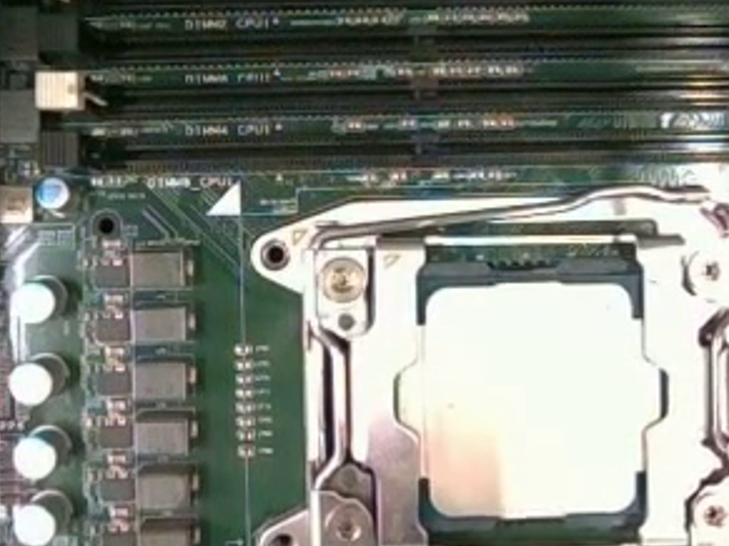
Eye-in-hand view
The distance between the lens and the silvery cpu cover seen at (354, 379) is 19 centimeters.
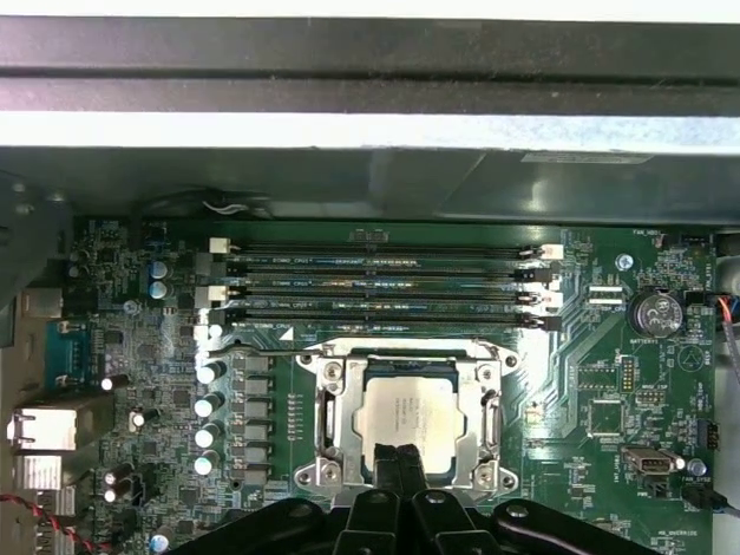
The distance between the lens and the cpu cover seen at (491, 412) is 21 centimeters.
